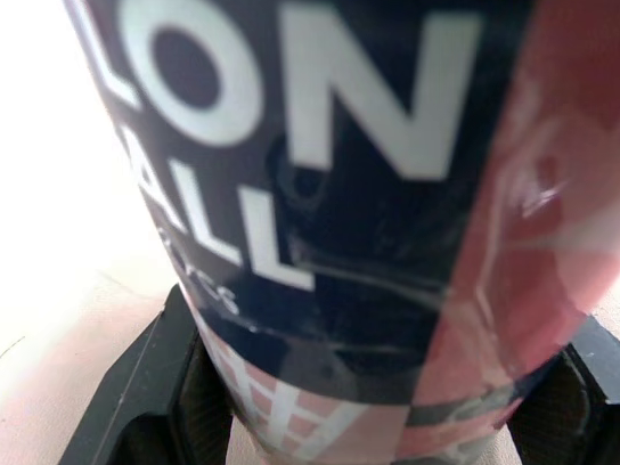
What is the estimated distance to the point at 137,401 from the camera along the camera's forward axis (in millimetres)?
61

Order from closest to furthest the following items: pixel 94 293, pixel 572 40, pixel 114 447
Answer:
pixel 572 40 < pixel 114 447 < pixel 94 293

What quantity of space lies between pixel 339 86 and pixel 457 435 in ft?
0.166

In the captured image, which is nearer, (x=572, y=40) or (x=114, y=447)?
(x=572, y=40)

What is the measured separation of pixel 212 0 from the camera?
3.8cm

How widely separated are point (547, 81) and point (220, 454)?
0.069 m

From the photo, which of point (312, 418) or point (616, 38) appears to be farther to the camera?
point (312, 418)

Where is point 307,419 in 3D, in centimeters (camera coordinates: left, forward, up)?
(0.0, 5.9, -2.5)

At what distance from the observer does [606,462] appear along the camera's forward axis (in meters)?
0.060

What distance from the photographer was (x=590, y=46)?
3.7 centimetres

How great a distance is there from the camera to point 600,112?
0.040 meters

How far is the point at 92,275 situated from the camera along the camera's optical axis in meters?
0.129

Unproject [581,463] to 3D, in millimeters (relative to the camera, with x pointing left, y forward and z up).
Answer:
(-39, 61, -33)

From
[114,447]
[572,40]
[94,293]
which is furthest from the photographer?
[94,293]

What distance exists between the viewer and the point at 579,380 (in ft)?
0.196

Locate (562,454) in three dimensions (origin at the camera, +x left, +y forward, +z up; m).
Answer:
(-0.037, 0.064, -0.033)

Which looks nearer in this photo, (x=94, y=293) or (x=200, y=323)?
(x=200, y=323)

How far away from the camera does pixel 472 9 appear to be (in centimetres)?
3.5

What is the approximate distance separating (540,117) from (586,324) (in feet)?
0.139

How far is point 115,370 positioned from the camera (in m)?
0.066

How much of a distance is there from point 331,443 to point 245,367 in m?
0.016
